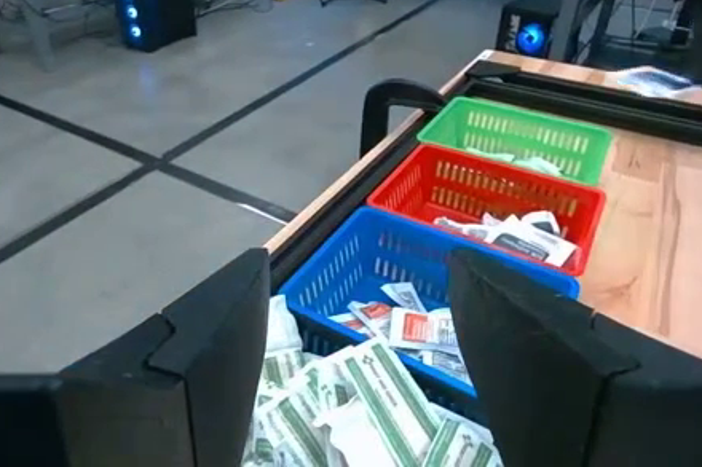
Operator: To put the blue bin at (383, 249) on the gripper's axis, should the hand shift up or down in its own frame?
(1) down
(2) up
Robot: 1
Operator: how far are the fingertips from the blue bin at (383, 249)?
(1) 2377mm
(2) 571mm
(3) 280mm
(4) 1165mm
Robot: 3
